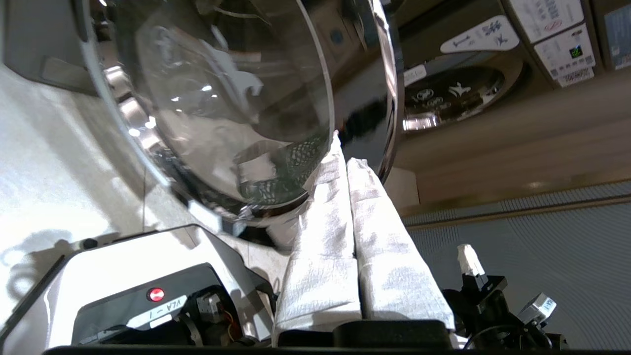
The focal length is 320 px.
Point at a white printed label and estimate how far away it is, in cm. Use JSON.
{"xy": [548, 16], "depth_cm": 74.3}
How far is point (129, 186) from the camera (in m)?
0.903
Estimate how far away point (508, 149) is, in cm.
156.6
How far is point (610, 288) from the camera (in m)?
1.028
